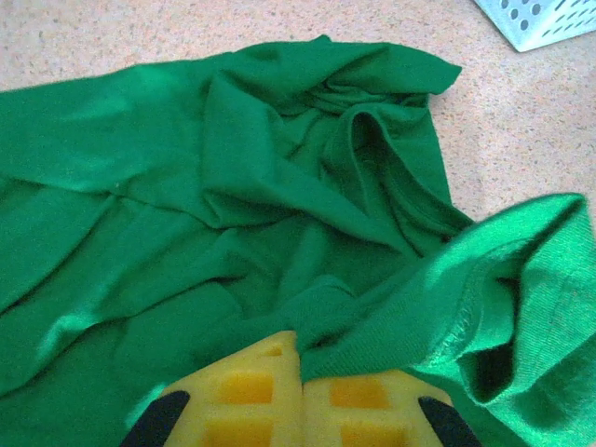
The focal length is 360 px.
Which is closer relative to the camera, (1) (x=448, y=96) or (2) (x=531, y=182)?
(2) (x=531, y=182)

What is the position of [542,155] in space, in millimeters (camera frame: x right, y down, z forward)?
(209, -57, 306)

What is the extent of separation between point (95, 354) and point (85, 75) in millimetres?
206

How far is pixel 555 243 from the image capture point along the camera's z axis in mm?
90

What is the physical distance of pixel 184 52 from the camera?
0.296m

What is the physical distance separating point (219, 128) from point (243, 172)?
0.047 m

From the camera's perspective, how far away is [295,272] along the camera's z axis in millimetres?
203

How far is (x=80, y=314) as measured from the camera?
0.612 feet

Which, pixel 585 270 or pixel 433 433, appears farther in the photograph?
pixel 585 270

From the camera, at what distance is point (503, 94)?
0.327 m

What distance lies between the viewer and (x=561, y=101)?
0.334 m

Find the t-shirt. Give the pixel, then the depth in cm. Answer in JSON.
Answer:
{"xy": [233, 168], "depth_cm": 21.4}

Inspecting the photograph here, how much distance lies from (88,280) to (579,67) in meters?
0.465

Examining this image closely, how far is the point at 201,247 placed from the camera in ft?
0.728

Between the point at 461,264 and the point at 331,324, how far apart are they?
32 millimetres

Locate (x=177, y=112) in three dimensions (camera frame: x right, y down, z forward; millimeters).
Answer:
(-88, -81, 263)

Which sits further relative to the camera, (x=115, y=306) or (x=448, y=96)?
(x=448, y=96)

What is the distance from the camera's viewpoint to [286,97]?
256mm
